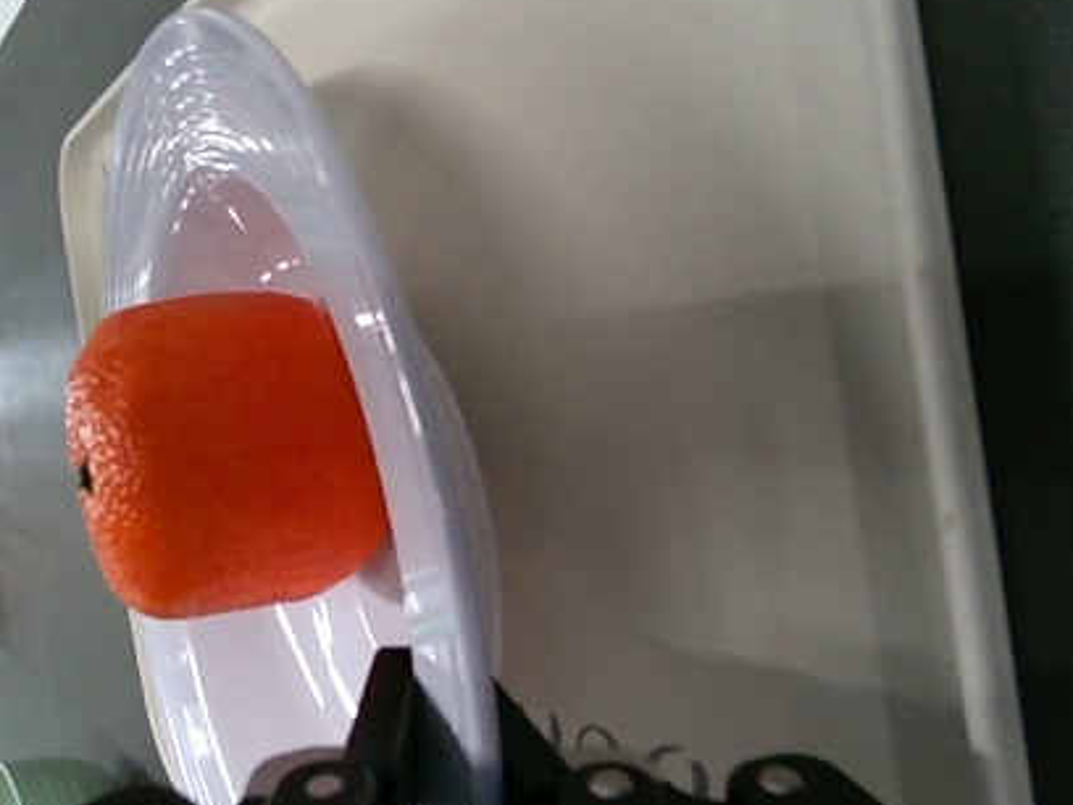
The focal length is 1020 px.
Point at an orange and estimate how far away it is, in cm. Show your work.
Position in the image: (214, 419)
Opposite edges: (191, 297), (253, 606)
Apparent size = sqrt((253 - 191)**2 + (606 - 297)**2) = 315 px
True size ~ 6.1 cm
Distance = focal length * true size / apparent size = 1020 * 6.1 / 315 = 19.8 cm
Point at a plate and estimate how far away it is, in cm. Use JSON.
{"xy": [227, 190], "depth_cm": 21.7}
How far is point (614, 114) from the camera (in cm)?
16.9
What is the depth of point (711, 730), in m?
0.171
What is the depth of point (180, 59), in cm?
19.3
